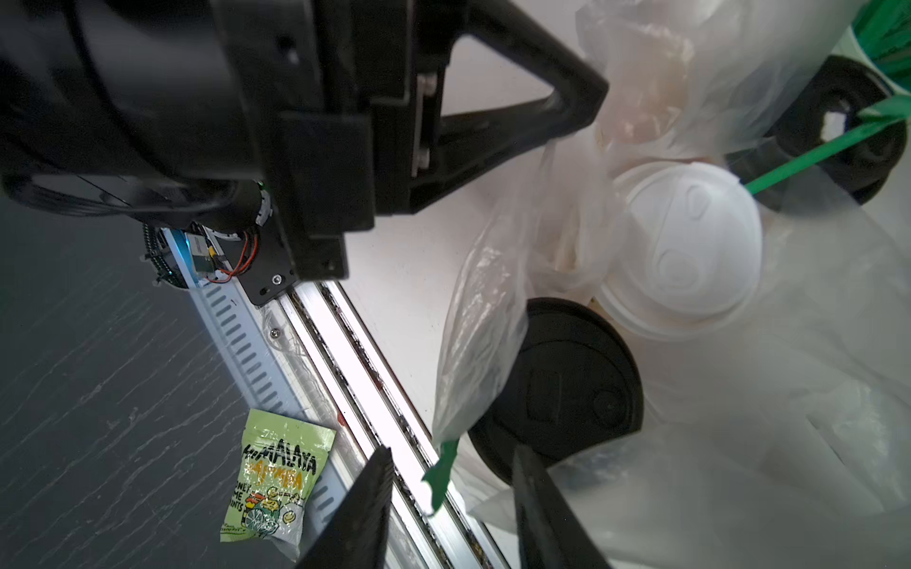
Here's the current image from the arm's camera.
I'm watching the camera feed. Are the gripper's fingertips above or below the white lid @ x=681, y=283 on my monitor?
below
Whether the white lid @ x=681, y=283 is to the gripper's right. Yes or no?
yes
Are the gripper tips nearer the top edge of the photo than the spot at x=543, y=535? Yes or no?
yes
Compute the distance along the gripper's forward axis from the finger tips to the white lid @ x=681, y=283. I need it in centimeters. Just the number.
8
